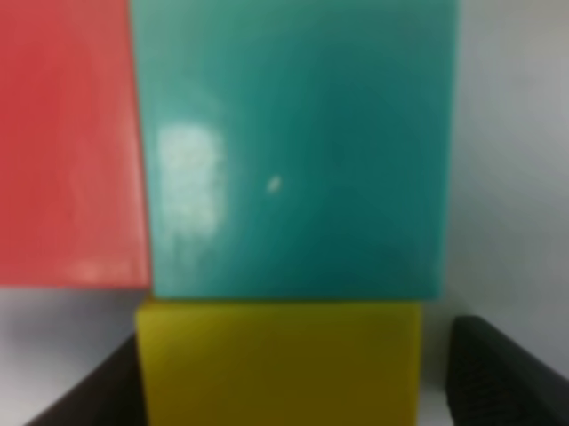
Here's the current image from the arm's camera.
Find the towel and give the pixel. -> no towel visible
Where in the image can you see a teal block? -> (297, 147)
